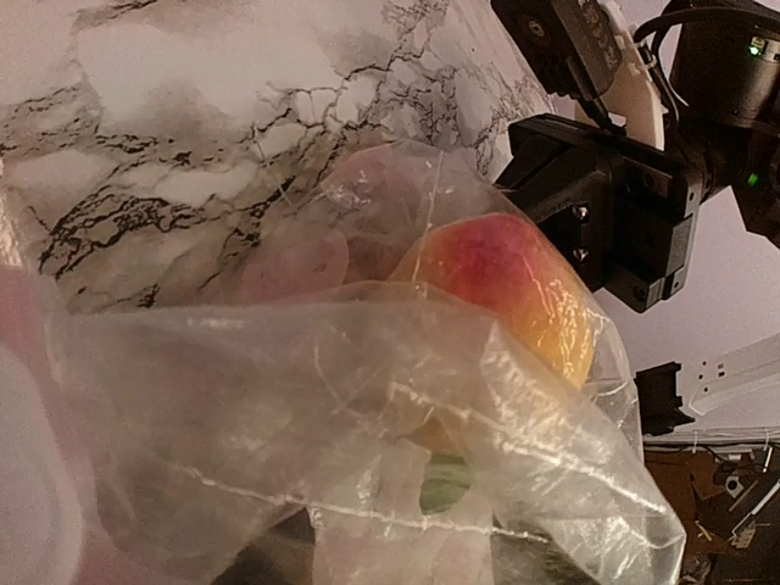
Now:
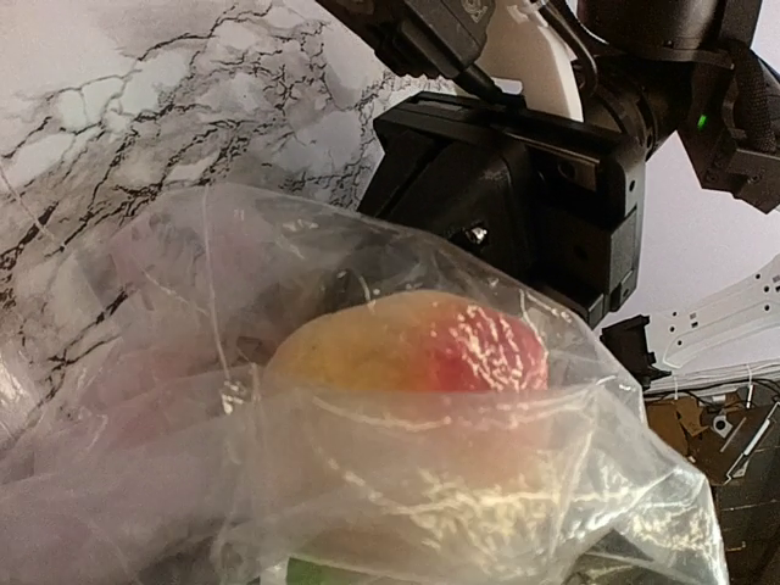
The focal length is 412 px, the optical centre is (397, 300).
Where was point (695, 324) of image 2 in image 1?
[722, 374]
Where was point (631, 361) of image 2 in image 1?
[660, 403]
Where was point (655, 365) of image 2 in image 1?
[681, 408]
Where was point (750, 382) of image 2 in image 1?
[766, 445]
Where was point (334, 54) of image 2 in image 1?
[462, 98]
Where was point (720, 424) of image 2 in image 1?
[732, 484]
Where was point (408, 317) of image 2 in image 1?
moved
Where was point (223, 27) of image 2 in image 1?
[395, 63]
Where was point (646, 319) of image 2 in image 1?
[678, 366]
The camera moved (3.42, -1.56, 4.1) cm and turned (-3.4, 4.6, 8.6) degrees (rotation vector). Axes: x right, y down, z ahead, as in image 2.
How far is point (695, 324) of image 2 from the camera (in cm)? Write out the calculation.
Same point in image 1: (722, 374)
Lens distortion: too large to triangulate
Estimated depth ≈ 37.0 cm
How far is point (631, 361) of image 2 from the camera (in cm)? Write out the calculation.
Same point in image 1: (660, 403)
Lens distortion: too large to triangulate
Estimated depth ≈ 42.8 cm
